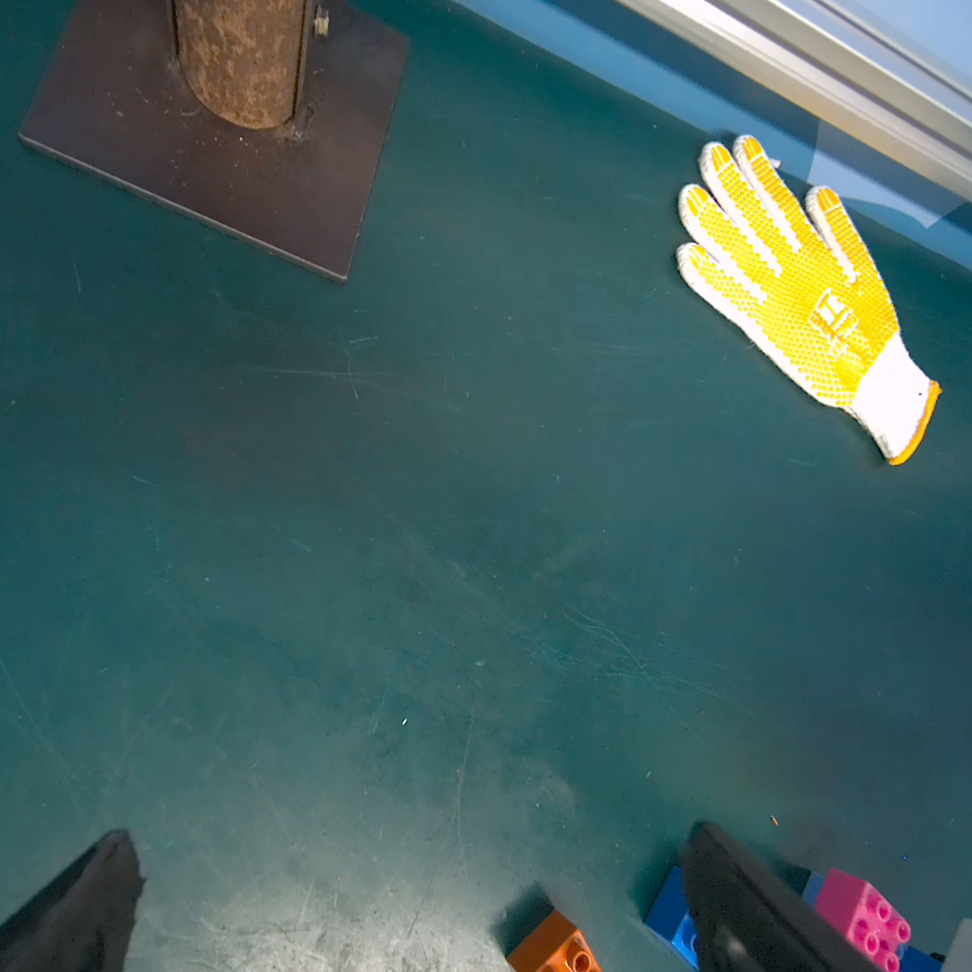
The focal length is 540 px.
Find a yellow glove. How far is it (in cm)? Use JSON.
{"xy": [789, 281], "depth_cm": 35.1}
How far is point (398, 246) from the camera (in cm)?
28.0
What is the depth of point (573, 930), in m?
0.236
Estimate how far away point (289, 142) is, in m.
0.270
